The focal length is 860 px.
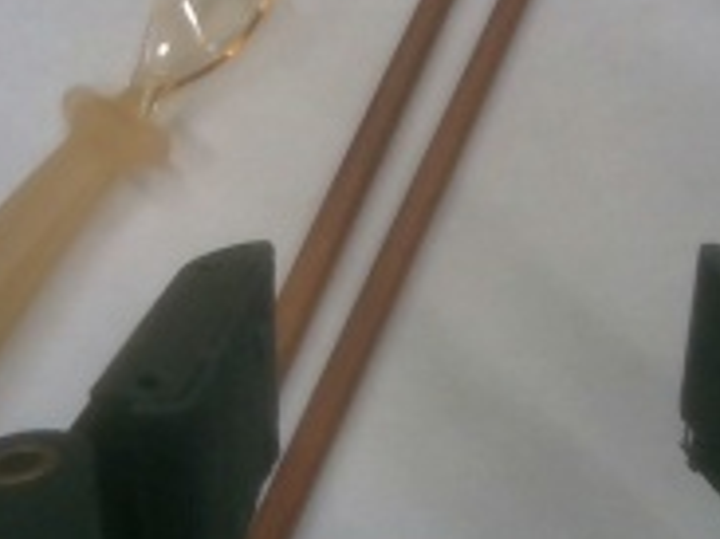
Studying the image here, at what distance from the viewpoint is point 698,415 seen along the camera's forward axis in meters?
0.10

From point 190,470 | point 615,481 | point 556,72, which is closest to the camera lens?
point 190,470

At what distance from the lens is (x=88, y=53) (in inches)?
7.43

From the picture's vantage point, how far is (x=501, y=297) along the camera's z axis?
16.3cm

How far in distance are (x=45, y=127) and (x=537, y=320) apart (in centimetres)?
11.1

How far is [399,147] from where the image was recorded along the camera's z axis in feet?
0.57

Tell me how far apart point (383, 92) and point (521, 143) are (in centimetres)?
3.0

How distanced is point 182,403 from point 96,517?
0.038 ft

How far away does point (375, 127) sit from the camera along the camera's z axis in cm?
17.5

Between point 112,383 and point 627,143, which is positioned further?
point 627,143

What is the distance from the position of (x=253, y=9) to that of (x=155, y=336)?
0.399 ft

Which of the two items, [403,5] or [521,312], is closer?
[521,312]

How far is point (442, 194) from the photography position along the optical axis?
170mm

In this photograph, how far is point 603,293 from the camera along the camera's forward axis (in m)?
0.16

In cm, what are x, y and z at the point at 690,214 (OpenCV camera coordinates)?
(6.4, -1.1, 16.3)

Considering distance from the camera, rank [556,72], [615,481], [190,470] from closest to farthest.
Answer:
[190,470] → [615,481] → [556,72]

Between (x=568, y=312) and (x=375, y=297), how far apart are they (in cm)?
3.7

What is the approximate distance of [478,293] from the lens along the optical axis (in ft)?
0.54

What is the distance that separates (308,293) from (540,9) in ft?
0.25

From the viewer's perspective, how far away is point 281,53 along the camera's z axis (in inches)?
7.20

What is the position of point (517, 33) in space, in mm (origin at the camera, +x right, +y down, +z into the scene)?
(33, -50, 177)

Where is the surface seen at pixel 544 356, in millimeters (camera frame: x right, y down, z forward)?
(35, 16, 159)

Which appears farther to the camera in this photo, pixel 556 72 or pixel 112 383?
pixel 556 72
